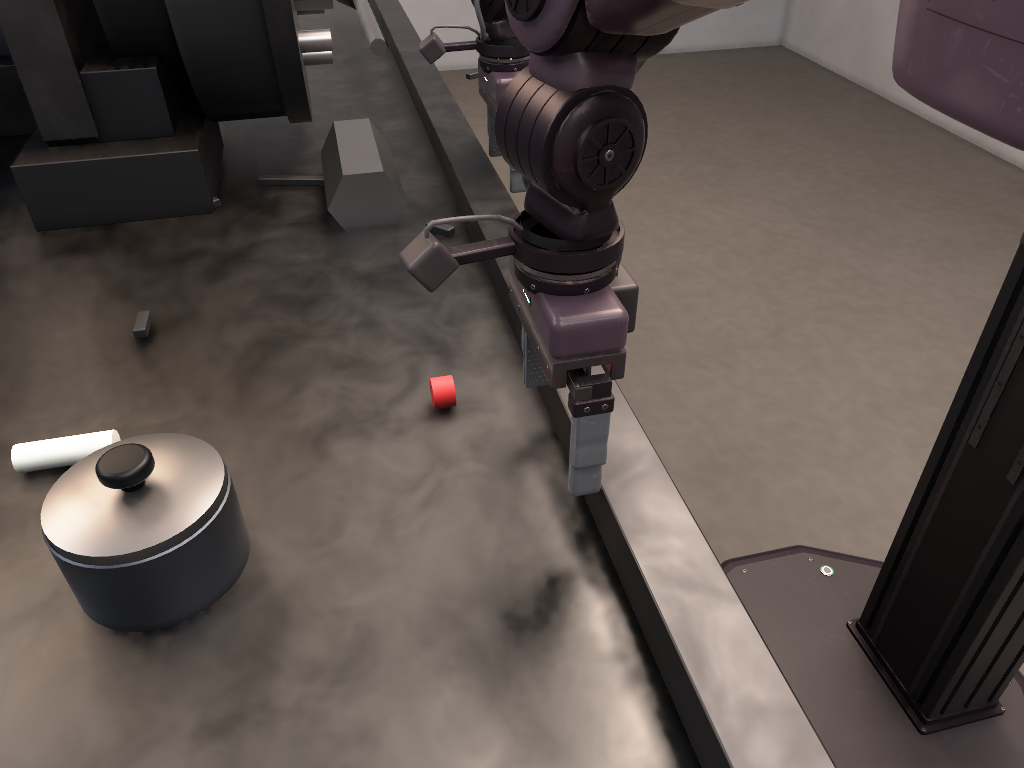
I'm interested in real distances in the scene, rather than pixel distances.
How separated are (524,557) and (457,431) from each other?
0.139m

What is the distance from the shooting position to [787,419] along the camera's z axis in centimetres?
196.3

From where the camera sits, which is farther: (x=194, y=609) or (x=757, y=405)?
(x=757, y=405)

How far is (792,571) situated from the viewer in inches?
49.65

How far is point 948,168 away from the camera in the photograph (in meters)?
3.219

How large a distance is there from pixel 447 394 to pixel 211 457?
0.197 metres

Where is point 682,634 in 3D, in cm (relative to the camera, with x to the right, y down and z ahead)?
(9.4, 13.8, 43.1)

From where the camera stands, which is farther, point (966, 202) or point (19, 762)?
point (966, 202)

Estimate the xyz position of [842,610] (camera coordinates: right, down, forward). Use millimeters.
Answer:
(508, 348, 1201)

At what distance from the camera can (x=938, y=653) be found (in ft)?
3.277

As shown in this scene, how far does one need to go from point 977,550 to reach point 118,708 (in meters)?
0.891

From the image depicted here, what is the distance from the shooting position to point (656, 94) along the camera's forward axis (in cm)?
400.5

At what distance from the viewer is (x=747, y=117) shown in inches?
146.56

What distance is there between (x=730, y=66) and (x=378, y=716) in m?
4.603

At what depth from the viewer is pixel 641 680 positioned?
453 millimetres

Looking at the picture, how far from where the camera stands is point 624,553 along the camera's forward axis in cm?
49.0

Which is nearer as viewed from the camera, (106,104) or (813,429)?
(106,104)

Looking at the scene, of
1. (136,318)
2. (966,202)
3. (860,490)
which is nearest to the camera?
(136,318)

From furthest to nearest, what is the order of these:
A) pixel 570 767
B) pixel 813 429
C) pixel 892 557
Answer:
pixel 813 429 → pixel 892 557 → pixel 570 767

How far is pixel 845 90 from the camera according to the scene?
158.89 inches

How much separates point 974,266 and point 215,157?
8.071ft

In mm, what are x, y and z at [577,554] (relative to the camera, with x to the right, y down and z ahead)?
(44, 115, 527)

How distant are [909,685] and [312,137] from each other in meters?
1.143
